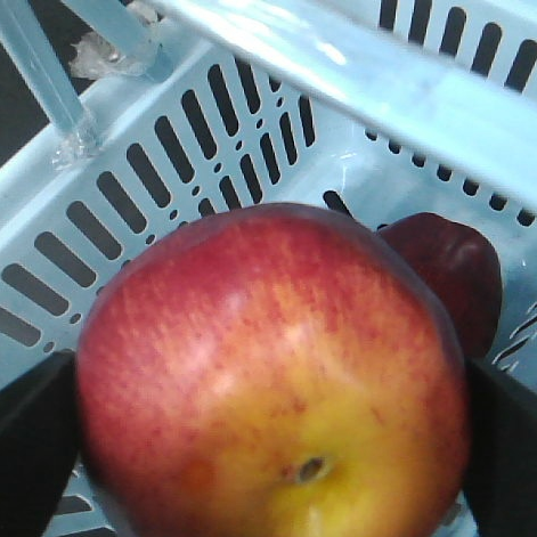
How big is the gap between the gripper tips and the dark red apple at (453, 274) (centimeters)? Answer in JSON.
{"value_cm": 14.8}
